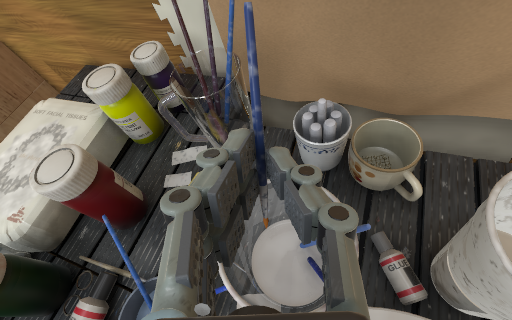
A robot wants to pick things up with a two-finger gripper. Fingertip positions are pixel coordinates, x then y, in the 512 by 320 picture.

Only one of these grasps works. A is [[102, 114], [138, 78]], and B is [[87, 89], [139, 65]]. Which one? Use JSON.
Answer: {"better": "A", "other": "slips"}

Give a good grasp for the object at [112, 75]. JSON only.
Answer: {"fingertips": [[91, 110], [138, 77]]}

